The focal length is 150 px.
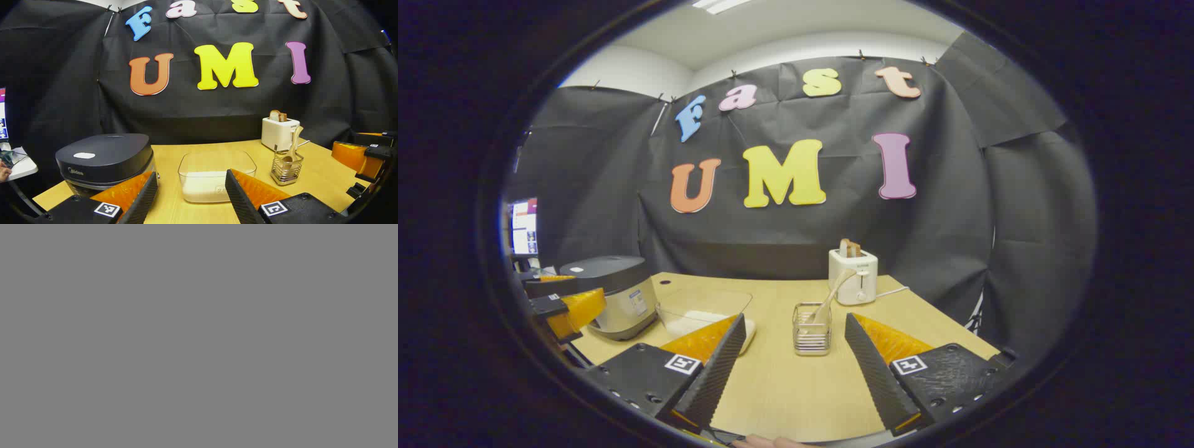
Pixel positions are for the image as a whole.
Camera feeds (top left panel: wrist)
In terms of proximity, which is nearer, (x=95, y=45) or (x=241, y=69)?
(x=241, y=69)

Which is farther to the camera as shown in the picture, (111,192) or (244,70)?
(244,70)

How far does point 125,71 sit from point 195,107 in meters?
0.57

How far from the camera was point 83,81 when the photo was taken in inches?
29.57

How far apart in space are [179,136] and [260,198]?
2.517 ft

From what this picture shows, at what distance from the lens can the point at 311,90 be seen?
65.6 cm

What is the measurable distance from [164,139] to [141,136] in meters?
0.49

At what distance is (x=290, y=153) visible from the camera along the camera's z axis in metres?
0.33

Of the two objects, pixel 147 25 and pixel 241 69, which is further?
pixel 147 25

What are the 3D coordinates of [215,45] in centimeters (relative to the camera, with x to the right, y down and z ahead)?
(9.8, -43.0, 74.6)

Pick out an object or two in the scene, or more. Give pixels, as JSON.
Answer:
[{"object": "pale oval button", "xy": [84, 155]}, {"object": "clear plastic container", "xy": [216, 175]}, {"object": "rice cooker", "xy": [104, 163]}]

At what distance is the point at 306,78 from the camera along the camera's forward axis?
62.9 cm

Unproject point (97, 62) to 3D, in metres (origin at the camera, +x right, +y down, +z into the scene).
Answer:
(-0.761, -0.434, 0.843)

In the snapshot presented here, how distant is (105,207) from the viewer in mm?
58

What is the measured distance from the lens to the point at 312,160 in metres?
0.40

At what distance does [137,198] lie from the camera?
0.09 metres

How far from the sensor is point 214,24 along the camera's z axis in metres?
0.74

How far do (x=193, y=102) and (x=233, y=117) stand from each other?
23.5cm
